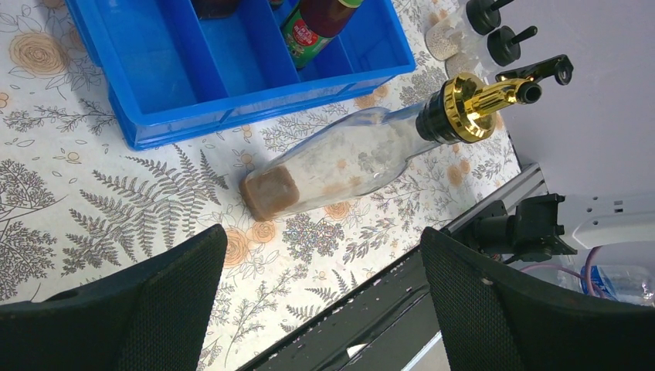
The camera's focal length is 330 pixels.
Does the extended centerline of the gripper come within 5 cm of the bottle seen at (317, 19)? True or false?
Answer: True
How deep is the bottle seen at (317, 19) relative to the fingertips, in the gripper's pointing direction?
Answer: I'd say 26.3 cm.
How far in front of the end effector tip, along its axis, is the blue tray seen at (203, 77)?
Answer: Close to 21.6 cm.
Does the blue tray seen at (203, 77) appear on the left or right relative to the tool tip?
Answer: Pretty sure it's left.
